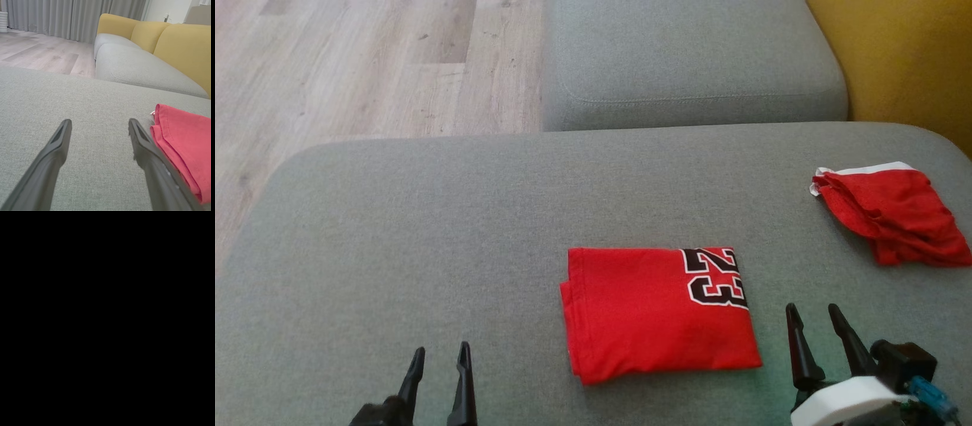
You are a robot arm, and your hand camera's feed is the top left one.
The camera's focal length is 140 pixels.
Of the folded garment near (207, 152) and pixel (176, 199), nearest the camera position is pixel (176, 199).
The estimated distance from the folded garment near (207, 152) to pixel (69, 14) is 382 cm.
From where the picture was taken, pixel (93, 19) is about 332 cm away.
Looking through the camera, pixel (188, 12) is about 165 cm away.
The camera's distance to pixel (69, 14) comes out to 324 cm.
The distance from the camera to pixel (30, 113) is 25 cm.
